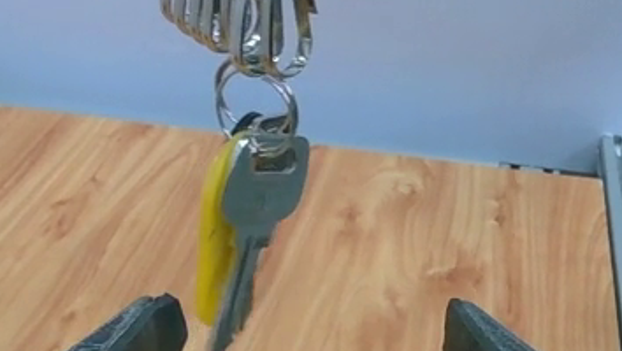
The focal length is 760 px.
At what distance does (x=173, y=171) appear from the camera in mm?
673

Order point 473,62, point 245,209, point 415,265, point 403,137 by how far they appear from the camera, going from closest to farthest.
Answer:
point 245,209, point 415,265, point 473,62, point 403,137

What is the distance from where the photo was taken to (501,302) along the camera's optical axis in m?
0.531

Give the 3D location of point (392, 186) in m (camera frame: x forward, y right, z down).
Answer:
(0.652, 0.070, 0.011)

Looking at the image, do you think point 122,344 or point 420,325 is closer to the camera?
point 122,344

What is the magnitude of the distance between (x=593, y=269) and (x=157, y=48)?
0.470 metres

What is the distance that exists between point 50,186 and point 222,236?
533 millimetres

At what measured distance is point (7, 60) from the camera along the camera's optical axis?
831mm

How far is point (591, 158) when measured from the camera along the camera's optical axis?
28.99 inches

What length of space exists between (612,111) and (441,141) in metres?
0.160

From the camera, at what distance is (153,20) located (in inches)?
30.08

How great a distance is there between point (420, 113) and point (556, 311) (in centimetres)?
28.3

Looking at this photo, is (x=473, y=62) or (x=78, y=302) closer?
(x=78, y=302)

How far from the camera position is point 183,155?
69.6 cm

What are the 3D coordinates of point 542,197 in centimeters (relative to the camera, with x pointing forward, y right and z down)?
(63.8, 19.4, 1.9)

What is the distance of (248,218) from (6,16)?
731 millimetres

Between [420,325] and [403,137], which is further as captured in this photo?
[403,137]

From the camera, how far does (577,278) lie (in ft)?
1.815

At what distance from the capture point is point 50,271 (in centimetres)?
55.9

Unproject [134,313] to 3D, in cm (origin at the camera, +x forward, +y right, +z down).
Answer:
(13.1, -3.1, 2.4)

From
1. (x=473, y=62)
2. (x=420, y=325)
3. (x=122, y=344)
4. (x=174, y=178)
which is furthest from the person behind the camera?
(x=473, y=62)

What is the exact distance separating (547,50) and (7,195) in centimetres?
48.8

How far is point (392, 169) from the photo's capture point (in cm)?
67.4
